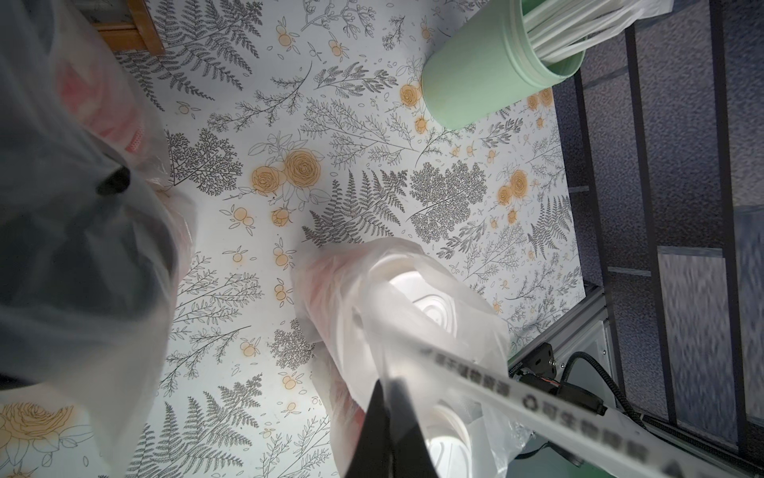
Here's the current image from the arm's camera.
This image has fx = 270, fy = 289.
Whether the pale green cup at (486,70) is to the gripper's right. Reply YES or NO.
YES
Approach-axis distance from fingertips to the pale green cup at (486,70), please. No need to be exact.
~25 cm
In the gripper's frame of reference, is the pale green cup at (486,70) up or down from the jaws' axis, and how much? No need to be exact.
up: 11 cm
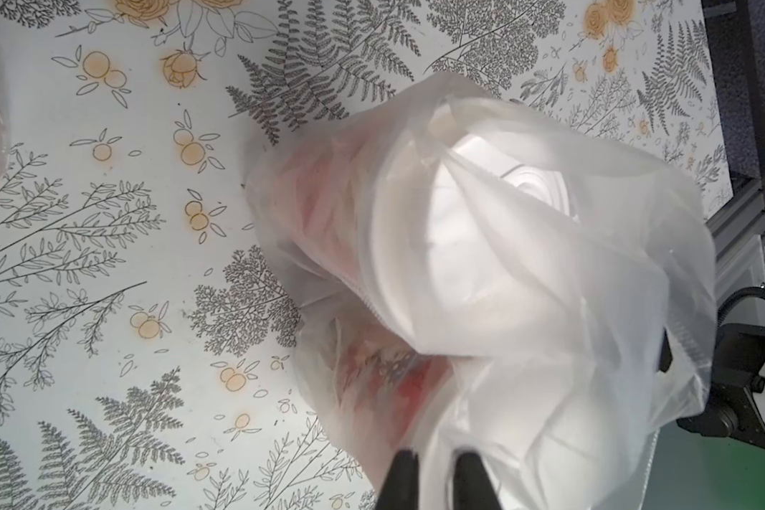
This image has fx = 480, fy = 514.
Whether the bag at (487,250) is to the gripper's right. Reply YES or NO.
YES
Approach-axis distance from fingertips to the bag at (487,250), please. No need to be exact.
~7 cm
